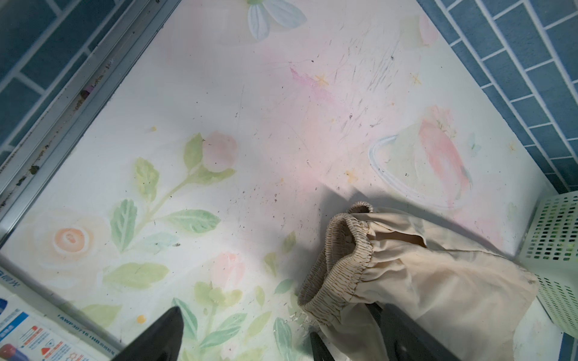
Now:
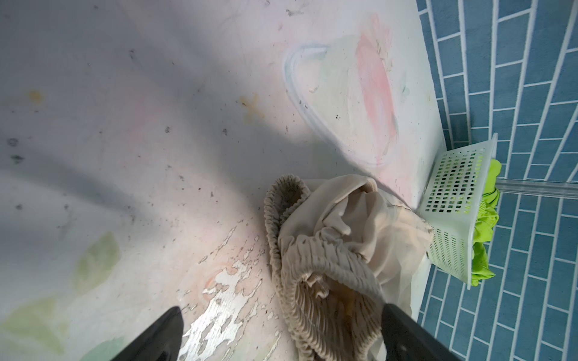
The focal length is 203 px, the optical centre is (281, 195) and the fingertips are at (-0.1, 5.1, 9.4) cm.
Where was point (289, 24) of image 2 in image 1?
[372, 131]
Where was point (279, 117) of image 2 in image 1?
[366, 178]
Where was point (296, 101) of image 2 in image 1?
[376, 169]
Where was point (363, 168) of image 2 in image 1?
[433, 210]
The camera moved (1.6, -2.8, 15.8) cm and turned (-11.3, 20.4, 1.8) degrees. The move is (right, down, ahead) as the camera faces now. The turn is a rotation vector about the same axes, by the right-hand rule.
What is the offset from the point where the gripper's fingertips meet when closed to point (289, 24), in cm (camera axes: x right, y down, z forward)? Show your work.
Match in image 1: (372, 131)
Lens distortion: small
With the camera's turn undone = (372, 131) rotated by (11.3, -20.4, -1.8) degrees = (295, 90)
Parallax in y = 90 - 24 = 66 px
Pixels from centre = 90 - 195 = -105 px
Depth = (focal length * move down - pixels from centre * move ahead) / parallax = (203 * (-2.8) - (-105) * 15.8) / 66 = (-568.4 - (-1659)) / 66 = 1090.6 / 66 = 16.5 cm
Right of the camera ~ 0.7 cm
Down from the camera ~ -13.0 cm
From the fingertips = (right, down, depth) - fingertips = (0.7, -13.0, 16.5) - (-0.1, 5.1, 9.4) = (0.8, -18.1, 7.1) cm
If I closed now, would that point be between the fingertips? no
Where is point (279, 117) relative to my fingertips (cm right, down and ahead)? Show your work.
Match in image 1: (366, 178)
Lens distortion: small, but non-square pixels can throw off triangulation
Estimated depth ~ 18.1 cm
Right of the camera ~ -0.2 cm
Down from the camera ~ -6.5 cm
From the fingertips = (right, down, depth) - fingertips = (-0.2, -6.5, 18.1) - (-0.1, 5.1, 9.4) = (-0.1, -11.6, 8.7) cm
If I closed now, would that point be between the fingertips? no
